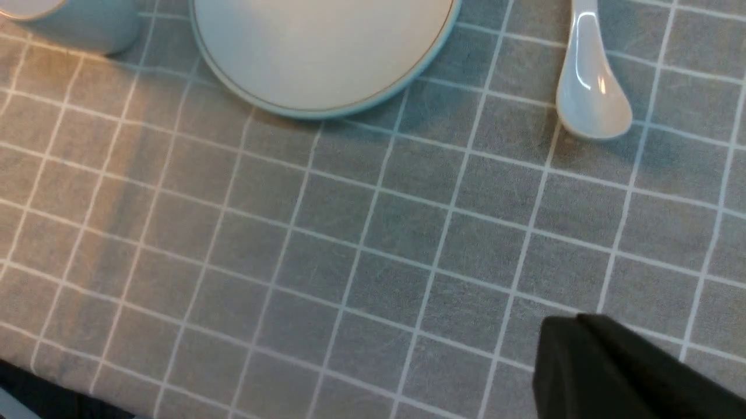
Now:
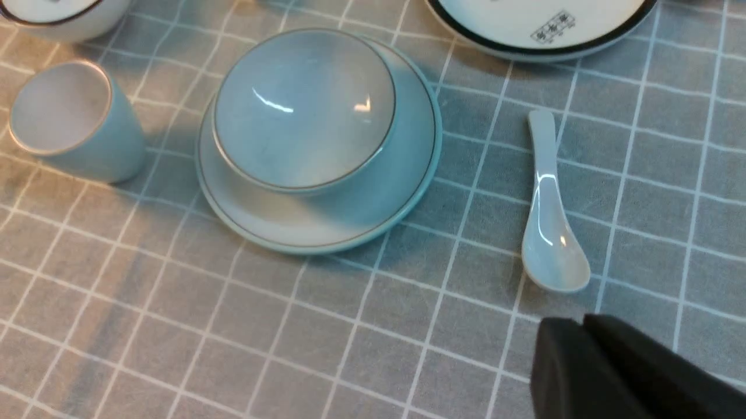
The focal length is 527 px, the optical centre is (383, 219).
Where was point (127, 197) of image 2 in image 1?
[126, 69]
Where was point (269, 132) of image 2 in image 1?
out of view
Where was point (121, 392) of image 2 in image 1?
[147, 268]
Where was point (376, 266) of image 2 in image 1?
[396, 129]
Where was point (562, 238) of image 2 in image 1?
[601, 82]
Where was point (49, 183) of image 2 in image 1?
[43, 59]
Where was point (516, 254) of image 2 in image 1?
[550, 104]
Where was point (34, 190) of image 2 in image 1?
[29, 68]
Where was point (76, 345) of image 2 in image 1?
[95, 226]
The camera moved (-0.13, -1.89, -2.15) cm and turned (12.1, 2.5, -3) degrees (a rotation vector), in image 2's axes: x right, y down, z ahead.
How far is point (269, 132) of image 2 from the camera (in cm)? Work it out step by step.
Same point in image 1: out of view, so can't triangulate
Depth ~ 35.9 cm
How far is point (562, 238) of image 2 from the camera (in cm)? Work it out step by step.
Same point in image 1: (601, 82)
Lens distortion: small
Corrected for the turn = (601, 82) rotated by (-12.1, -2.5, 3) degrees = (572, 208)
Disparity in y = 208 - 238 = -30 px
Pixels from centre = 208 - 219 = -11 px
Depth = (focal length * move down - pixels from centre * move ahead) / disparity = (527 * (-1.89) - (-11) * (-2.15)) / (-30) = (-996.03 - 23.65) / (-30) = -1019.68 / (-30) = 34.0 cm
